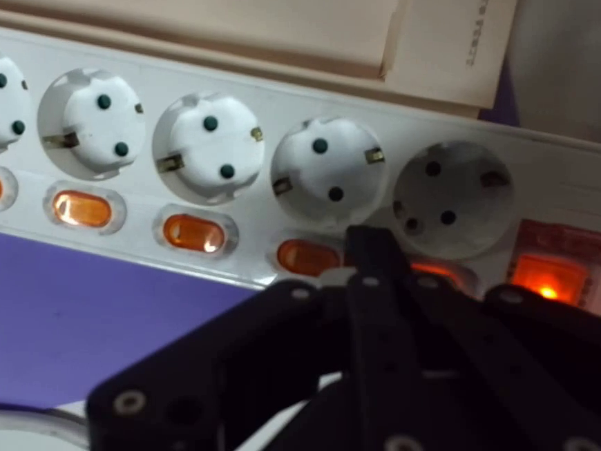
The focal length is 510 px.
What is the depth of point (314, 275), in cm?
17.7
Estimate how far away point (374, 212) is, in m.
0.173
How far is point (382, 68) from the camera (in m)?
0.195
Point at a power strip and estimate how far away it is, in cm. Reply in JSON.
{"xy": [150, 142], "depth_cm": 17.5}
